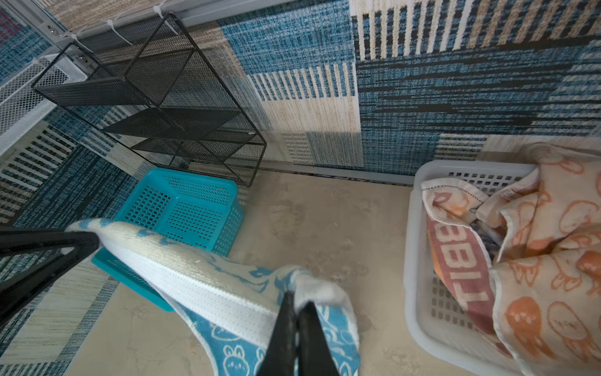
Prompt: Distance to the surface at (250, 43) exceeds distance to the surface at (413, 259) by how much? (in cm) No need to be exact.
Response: Approx. 6 centimeters.

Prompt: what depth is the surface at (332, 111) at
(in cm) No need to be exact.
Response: Approx. 44 centimeters.

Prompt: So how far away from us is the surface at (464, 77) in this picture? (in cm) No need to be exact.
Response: Approx. 30 centimeters.

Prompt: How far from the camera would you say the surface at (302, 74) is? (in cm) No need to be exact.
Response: Approx. 39 centimeters.

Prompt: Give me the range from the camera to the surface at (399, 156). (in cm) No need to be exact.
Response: Approx. 47 centimeters.

